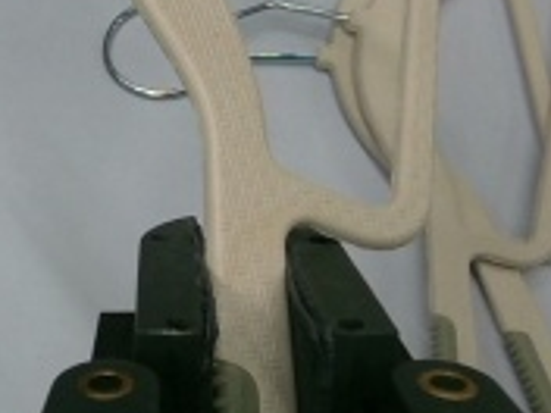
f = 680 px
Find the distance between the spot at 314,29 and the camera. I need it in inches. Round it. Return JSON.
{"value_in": 10}
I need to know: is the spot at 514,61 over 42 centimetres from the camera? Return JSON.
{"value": false}
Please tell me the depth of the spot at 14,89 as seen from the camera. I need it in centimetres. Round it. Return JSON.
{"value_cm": 23}
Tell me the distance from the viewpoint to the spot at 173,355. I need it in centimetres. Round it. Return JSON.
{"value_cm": 8}
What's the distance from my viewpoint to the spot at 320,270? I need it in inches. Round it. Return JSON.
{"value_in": 4}
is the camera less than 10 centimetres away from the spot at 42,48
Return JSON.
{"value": false}
